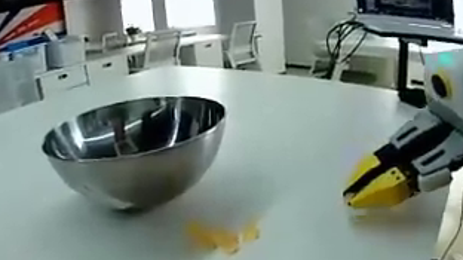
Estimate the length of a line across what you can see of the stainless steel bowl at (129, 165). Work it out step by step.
Actual span ~ 15.8 cm
Edges: (50, 160), (219, 148)
Apparent span = sqrt((219 - 50)**2 + (160 - 148)**2) = 169 px
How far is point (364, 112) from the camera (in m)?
0.578
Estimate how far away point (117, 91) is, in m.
0.981
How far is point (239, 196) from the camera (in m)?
0.343
